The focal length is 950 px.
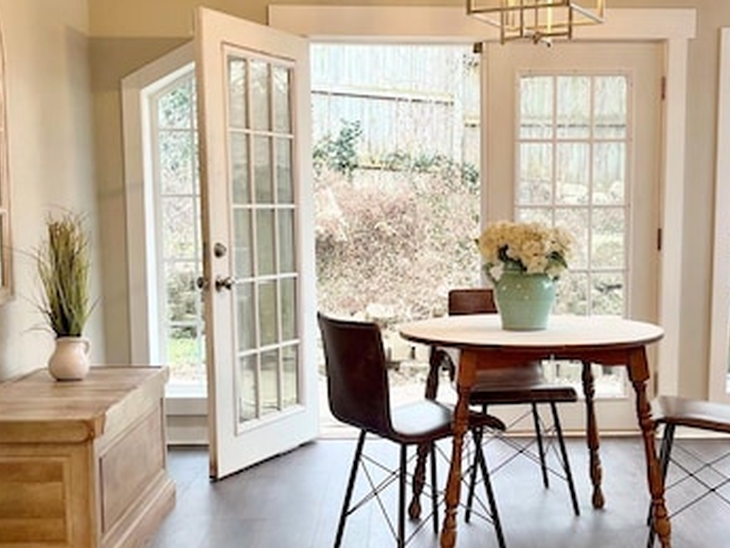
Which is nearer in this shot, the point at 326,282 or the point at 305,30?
the point at 305,30

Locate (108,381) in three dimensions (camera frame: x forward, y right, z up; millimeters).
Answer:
(3410, -898, -385)

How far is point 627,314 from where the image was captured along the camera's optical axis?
15.2 ft

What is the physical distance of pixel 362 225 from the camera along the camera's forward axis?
8066 millimetres

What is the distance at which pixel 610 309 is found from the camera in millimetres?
4654

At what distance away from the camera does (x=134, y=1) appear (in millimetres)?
4608

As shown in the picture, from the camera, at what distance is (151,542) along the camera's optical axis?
330cm

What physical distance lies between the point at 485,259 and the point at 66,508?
152 centimetres

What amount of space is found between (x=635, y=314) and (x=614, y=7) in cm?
149

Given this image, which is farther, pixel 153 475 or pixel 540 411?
pixel 540 411

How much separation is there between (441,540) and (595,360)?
2.41ft

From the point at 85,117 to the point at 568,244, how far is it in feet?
8.20

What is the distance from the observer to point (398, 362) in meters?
7.49

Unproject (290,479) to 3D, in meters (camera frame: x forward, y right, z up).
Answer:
(4.06, -0.32, -0.88)

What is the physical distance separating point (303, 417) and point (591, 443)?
1.57 metres

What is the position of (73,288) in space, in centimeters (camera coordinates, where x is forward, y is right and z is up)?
(350, -104, -6)

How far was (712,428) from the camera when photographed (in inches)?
115

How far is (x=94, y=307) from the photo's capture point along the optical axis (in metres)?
4.59

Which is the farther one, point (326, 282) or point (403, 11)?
point (326, 282)

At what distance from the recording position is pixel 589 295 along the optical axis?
4668 mm

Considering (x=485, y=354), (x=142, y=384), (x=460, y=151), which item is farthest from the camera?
(x=460, y=151)

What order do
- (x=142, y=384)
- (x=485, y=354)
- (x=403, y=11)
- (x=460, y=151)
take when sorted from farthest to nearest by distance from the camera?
(x=460, y=151) → (x=403, y=11) → (x=142, y=384) → (x=485, y=354)

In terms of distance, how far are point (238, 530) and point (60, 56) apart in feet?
7.25
